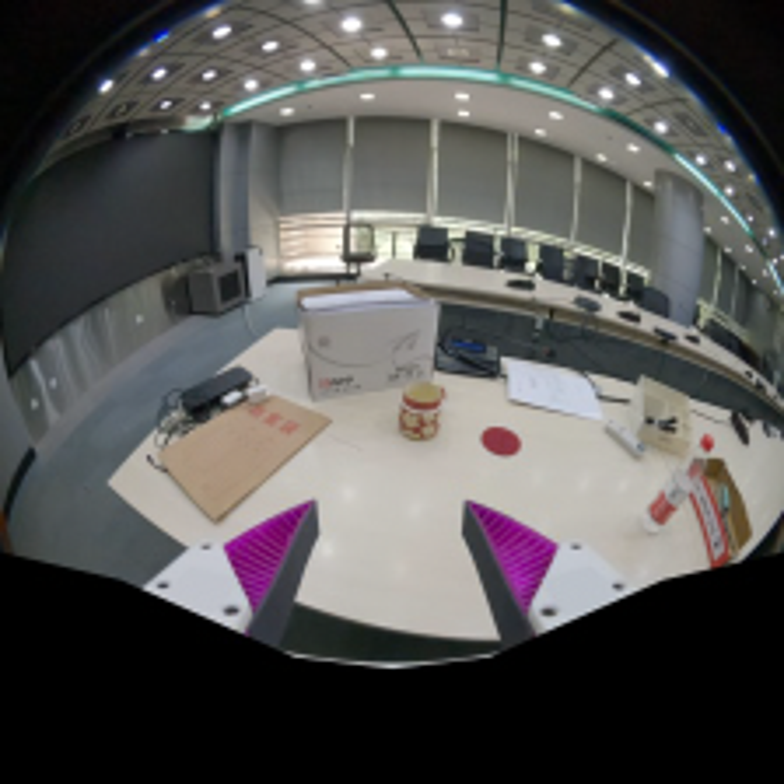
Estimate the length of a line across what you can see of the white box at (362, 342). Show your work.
Actual size ~ 31.2 cm
Edges: (302, 347), (435, 338)
Size in the image = sqrt((435 - 302)**2 + (347 - 338)**2) = 133 px
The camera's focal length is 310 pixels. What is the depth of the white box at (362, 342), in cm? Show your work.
Distance from the camera = focal length * actual size / size in the image = 310 * 31.2 / 133 = 72.7 cm
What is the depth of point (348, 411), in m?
0.689
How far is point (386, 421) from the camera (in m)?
0.665
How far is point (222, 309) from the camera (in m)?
3.369
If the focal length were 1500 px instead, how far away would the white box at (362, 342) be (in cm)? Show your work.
Distance from the camera = focal length * actual size / size in the image = 1500 * 31.2 / 133 = 351.9 cm
